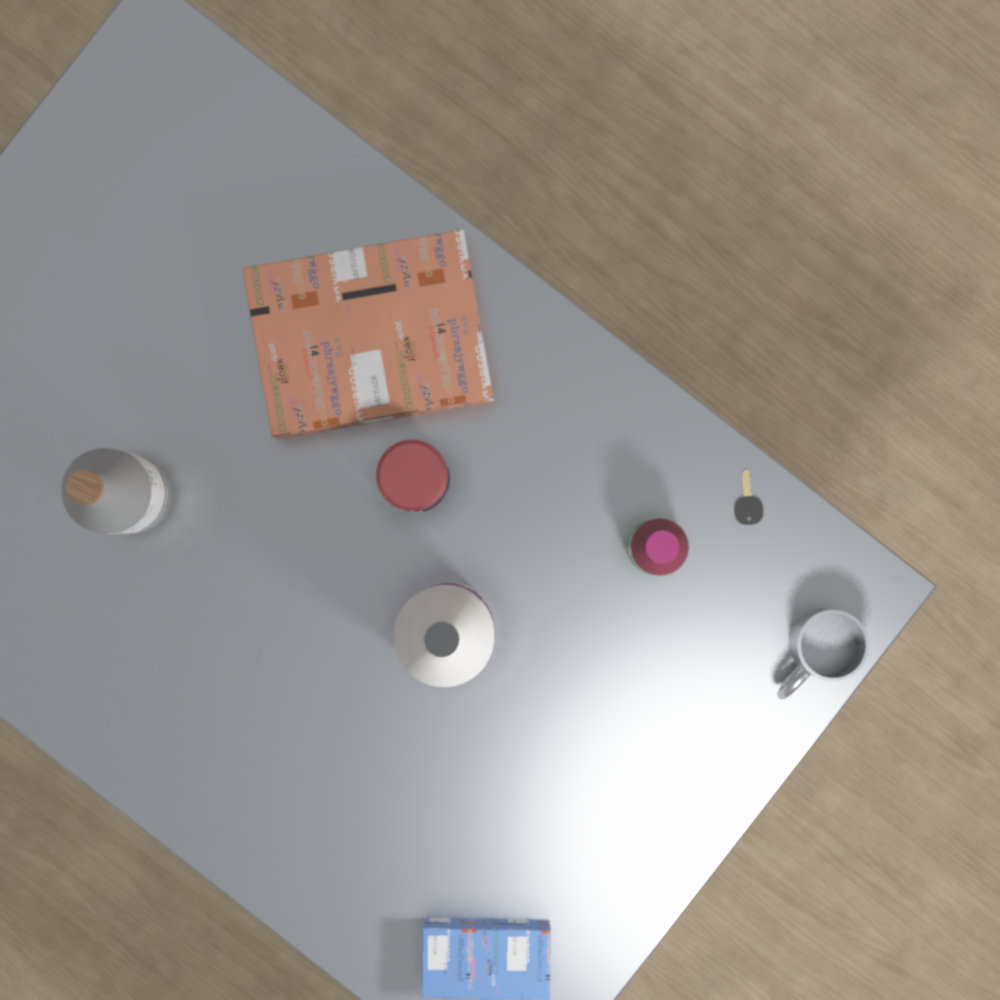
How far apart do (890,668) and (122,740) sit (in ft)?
3.588

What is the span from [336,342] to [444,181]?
819mm

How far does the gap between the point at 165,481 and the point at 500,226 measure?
866 mm

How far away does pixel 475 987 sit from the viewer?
2.490 metres

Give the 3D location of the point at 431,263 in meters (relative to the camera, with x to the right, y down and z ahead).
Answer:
(-0.064, -0.221, 2.501)

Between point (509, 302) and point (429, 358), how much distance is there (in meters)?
0.120

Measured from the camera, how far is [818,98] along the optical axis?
327.9 centimetres

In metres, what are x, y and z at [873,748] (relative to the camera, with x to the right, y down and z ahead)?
(0.456, 0.304, 3.266)

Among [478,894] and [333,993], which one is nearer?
[478,894]

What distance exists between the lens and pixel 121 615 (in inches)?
101.13

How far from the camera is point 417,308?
2.500 meters

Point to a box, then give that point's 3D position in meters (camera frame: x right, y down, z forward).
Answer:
(486,958), at (-0.013, 0.427, 2.490)

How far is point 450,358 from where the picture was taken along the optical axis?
8.201 ft

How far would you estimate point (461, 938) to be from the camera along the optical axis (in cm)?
249.0

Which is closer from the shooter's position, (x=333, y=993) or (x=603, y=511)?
(x=603, y=511)

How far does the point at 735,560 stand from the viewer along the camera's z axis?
257.0cm

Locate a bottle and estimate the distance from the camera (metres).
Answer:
(658, 546), 2.442 metres

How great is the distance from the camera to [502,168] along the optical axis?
3277 mm
